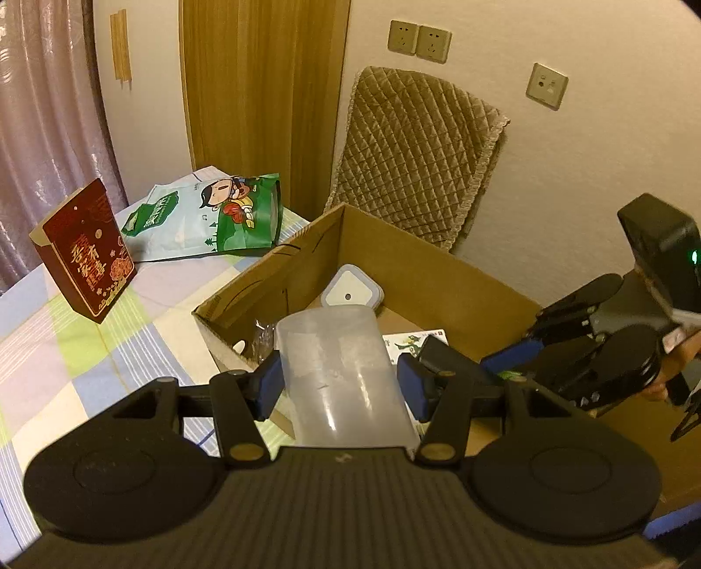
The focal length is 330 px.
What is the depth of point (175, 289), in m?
0.415
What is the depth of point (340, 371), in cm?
13.0
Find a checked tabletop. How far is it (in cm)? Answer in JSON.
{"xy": [66, 346], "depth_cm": 32.2}
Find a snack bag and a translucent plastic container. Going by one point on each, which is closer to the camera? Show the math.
Snack bag: pixel (210, 219), depth ≈ 44.5 cm
Translucent plastic container: pixel (342, 377), depth ≈ 12.8 cm
Comparison: 12.8 < 44.5
Answer: translucent plastic container
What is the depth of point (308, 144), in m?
0.909
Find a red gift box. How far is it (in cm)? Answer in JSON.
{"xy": [83, 254], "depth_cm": 30.7}
